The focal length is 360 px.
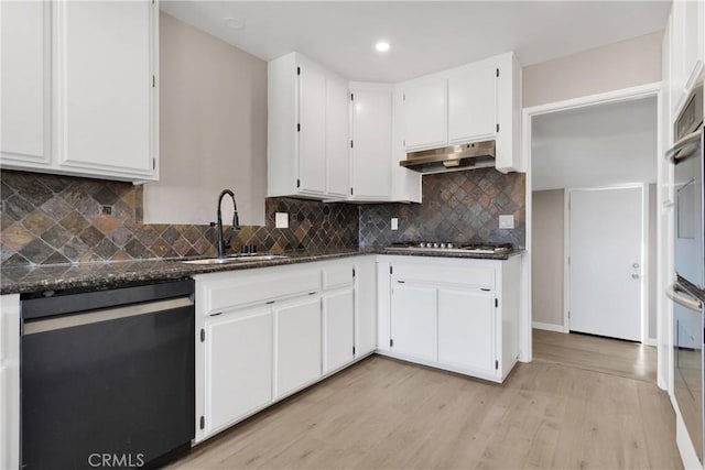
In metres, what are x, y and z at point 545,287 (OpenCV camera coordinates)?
(2.38, 0.65, 4.45)

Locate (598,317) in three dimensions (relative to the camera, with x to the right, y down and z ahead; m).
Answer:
(2.79, 0.94, 4.11)

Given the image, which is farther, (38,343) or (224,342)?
(224,342)

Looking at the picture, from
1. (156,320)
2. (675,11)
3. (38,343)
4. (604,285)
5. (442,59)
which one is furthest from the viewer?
(604,285)

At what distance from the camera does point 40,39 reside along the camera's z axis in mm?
1514

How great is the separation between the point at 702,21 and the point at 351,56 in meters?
2.07

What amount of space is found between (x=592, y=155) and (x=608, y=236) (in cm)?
99

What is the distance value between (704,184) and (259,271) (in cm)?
190

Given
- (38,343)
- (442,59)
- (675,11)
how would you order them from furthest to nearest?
(442,59) → (675,11) → (38,343)

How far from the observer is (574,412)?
214cm

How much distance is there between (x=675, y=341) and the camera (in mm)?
1695

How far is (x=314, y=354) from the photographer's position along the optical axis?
2377mm

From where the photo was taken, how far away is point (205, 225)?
7.94 ft

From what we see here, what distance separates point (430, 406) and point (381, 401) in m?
0.30

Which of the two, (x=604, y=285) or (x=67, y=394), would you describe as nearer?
(x=67, y=394)

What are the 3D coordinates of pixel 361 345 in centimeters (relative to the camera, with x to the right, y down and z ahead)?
(7, 87, 285)

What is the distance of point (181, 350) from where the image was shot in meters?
1.64

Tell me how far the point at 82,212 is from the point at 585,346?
14.2 feet

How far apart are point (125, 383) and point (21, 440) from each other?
1.06ft

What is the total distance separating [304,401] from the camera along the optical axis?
2268 millimetres

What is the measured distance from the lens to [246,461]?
1678 mm

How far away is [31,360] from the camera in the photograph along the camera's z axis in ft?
4.00

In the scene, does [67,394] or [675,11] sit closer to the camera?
[67,394]
